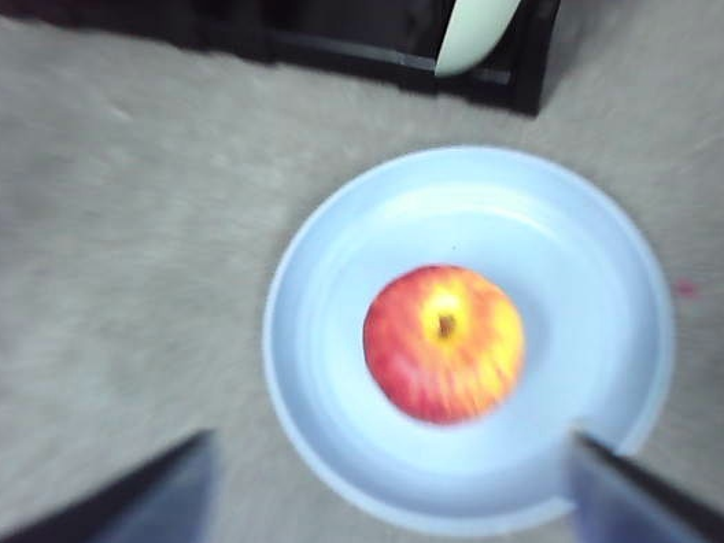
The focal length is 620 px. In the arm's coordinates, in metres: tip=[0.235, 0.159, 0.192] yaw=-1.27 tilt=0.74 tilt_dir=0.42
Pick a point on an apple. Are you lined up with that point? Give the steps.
Apple: at (444, 342)
Spot straight below the gripper: (428, 508)
Gap right in the image ≈ 0.009 m
Gap up in the image ≈ 0.062 m
Image right, in the arm's axes = (cos(yaw), sin(yaw)) = (cos(-1.27), sin(-1.27)) = (0.296, -0.955)
Image up, in the arm's axes = (-sin(yaw), cos(yaw)) = (0.955, 0.296)
Move = gap right × image right + gap up × image up = 0.009 × (0.296, -0.955) + 0.062 × (0.955, 0.296) = (0.062, 0.010) m
Goal = tip + move = (0.235, 0.159) + (0.062, 0.010) = (0.297, 0.169) m
Length of the move = √(0.062² + 0.010²) = 0.063 m
Lined up (within 0.02 m)? 0.063 ≥ 0.02, so no
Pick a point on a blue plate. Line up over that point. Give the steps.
Blue plate: at (502, 214)
Spot straight below the gripper: (428, 508)
Gap right in the image ≈ 0.042 m
Gap up in the image ≈ 0.158 m
Image right, in the arm's axes = (cos(yaw), sin(yaw)) = (cos(-1.27), sin(-1.27)) = (0.296, -0.955)
Image up, in the arm's axes = (-sin(yaw), cos(yaw)) = (0.955, 0.296)
Move = gap right × image right + gap up × image up = 0.042 × (0.296, -0.955) + 0.158 × (0.955, 0.296) = (0.163, 0.007) m
Goal = tip + move = (0.235, 0.159) + (0.163, 0.007) = (0.398, 0.166) m
Length of the move = √(0.163² + 0.007²) = 0.163 m
Lined up before moving (within 0.02 m)? 0.163 ≥ 0.02, so no
